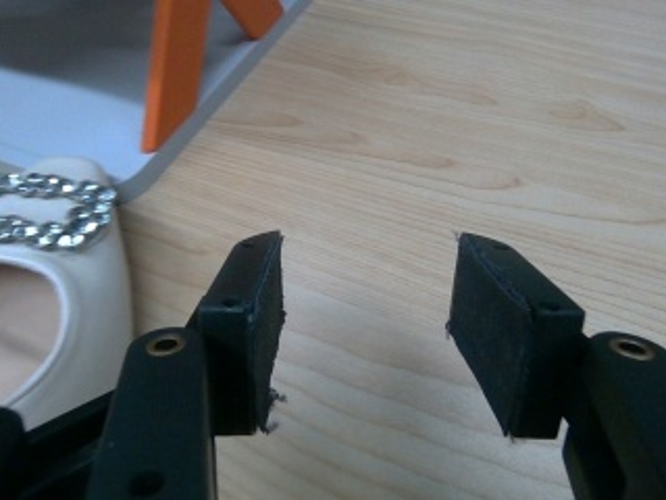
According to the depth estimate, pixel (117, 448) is 1.9in from the camera.
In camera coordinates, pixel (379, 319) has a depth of 7.1in.
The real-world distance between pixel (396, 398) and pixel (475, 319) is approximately 3.3in.
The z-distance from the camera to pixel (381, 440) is 6.0in.
